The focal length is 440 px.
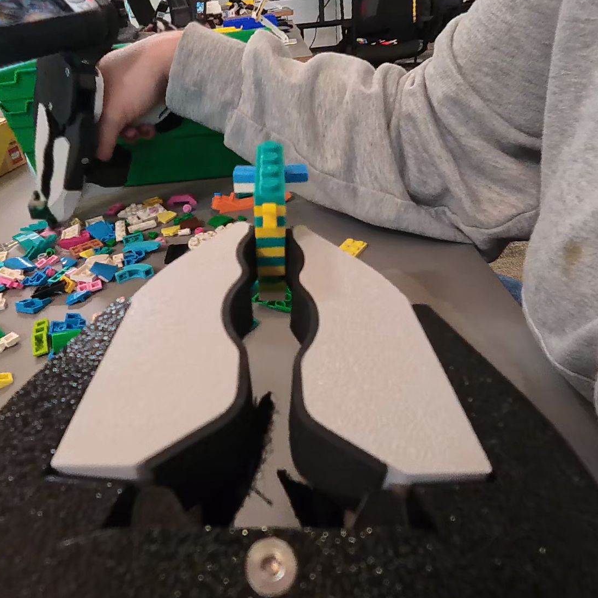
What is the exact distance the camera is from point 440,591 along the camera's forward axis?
52 mm

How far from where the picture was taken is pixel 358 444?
0.229 feet

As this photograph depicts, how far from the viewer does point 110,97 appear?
1.035ft

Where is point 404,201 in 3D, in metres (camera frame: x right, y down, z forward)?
(0.075, -0.073, 0.320)

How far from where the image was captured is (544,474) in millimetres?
69

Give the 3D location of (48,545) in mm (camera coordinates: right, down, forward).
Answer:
(-32, 30, 56)

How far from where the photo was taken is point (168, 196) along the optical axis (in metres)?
0.43

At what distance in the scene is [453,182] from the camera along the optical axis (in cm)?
29.8

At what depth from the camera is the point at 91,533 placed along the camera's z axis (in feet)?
0.19

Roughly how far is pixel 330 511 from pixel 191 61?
313 millimetres

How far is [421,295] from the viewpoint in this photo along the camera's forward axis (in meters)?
0.28

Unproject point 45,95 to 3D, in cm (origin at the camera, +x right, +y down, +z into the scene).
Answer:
(-19.8, -16.0, 31.4)

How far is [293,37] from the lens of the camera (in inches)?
87.95
